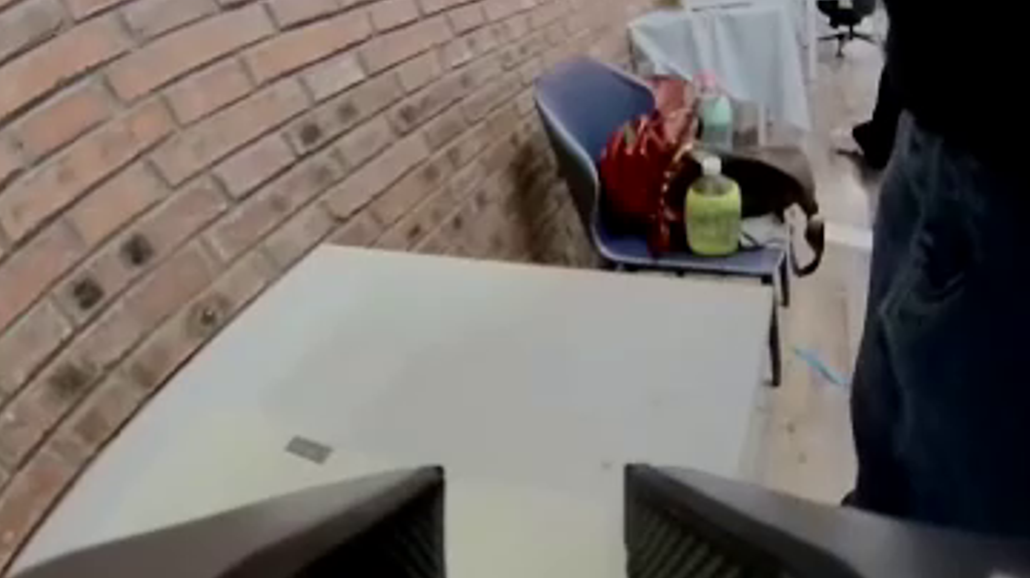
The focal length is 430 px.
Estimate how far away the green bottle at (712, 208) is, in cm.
81.7
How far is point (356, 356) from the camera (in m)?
0.385
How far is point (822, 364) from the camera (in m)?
1.053
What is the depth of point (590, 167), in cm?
79.3
